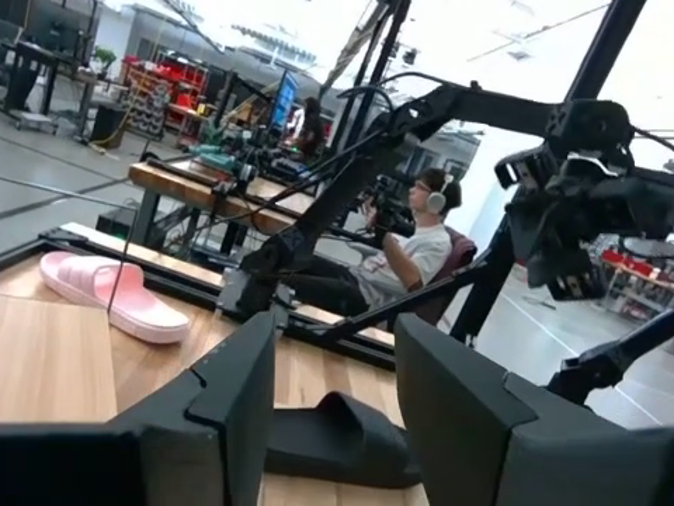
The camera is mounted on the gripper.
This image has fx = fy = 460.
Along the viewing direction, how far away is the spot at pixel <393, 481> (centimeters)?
Looks like 51.7 centimeters.
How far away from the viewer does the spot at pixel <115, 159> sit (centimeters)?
Approximately 493.9 centimeters.
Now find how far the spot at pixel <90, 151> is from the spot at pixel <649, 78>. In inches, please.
Estimated: 219.1 inches.
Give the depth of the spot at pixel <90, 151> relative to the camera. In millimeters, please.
Looks like 4924 millimeters.
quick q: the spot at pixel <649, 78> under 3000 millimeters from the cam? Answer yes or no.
No.
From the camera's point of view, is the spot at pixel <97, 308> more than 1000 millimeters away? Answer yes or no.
No.
